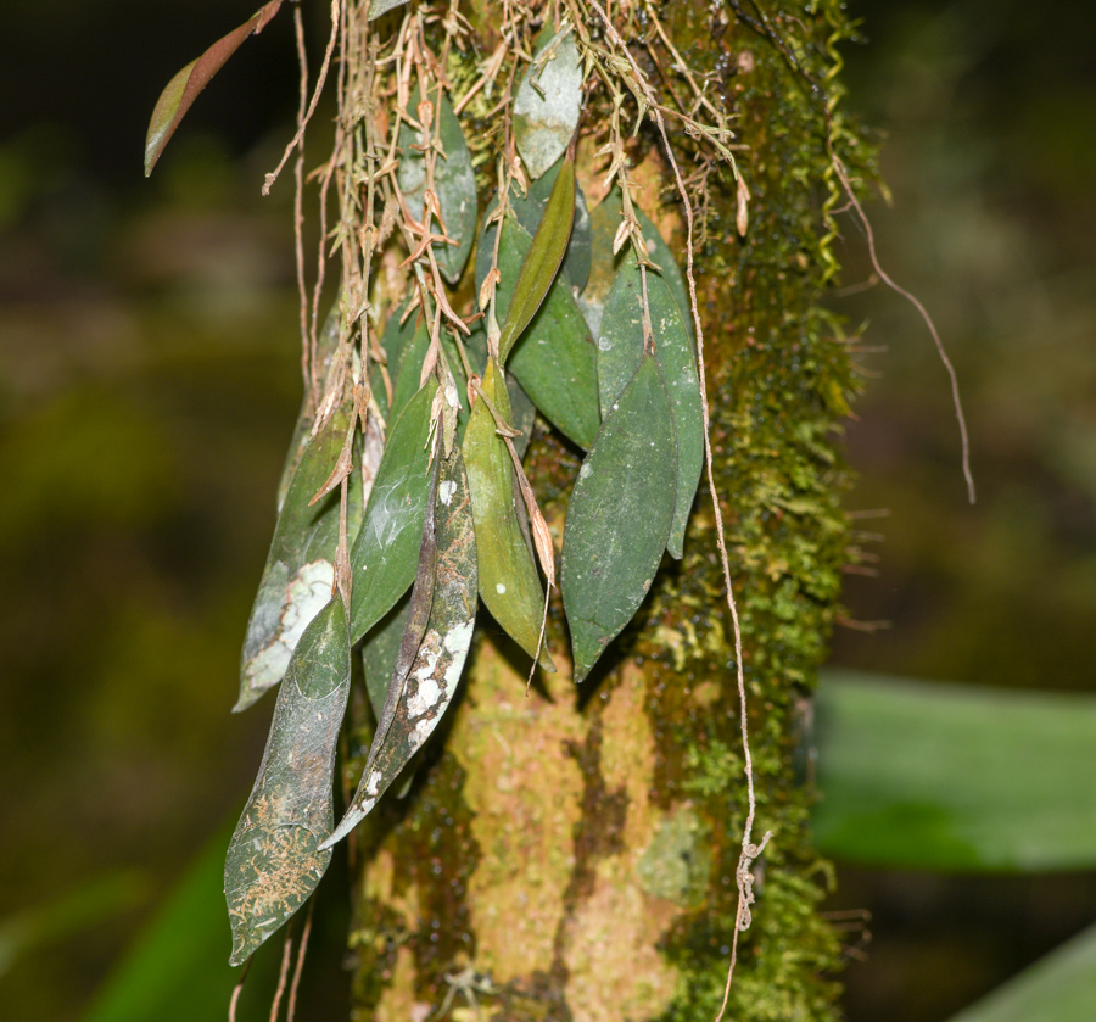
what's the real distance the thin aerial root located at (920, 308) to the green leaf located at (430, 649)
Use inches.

3.7 in

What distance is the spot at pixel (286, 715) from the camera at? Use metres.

0.175 m

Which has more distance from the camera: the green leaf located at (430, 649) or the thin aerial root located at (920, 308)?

the thin aerial root

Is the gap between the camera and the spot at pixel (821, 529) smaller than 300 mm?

yes

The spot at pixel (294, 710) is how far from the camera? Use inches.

6.9 in

